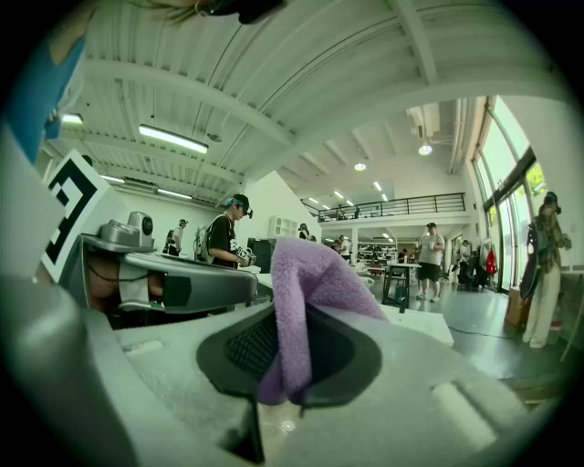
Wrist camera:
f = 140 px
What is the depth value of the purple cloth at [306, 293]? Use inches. 3.7 in.
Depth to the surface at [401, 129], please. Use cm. 274.6 cm.
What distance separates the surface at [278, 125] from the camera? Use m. 1.683 m.
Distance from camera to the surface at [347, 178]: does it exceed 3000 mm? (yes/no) Yes.
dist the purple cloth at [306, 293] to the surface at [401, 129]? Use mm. 5098 mm.
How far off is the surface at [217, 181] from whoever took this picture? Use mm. 3580 mm.
